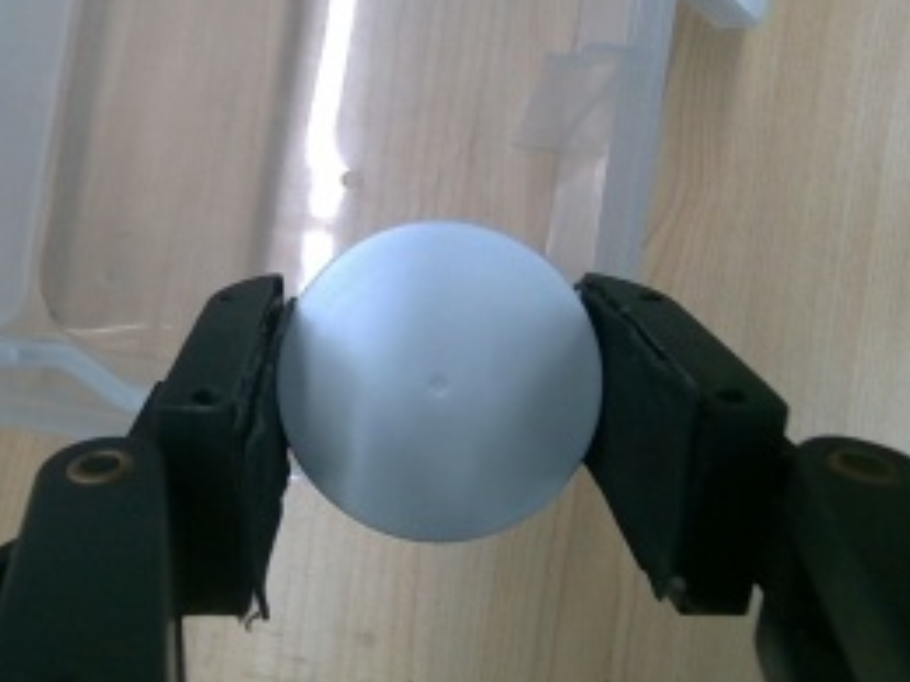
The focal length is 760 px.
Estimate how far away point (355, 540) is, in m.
0.259
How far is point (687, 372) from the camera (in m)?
0.072
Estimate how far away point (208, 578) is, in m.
0.075
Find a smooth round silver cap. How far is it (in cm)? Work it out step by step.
Location: (439, 368)
Endpoints: (278, 381), (600, 381)
Span in pixels = 600 - 278 = 322 px
Real span ≈ 3.5 cm
Depth = focal length · real span / span in pixels = 760 · 3.5 / 322 = 8.3 cm
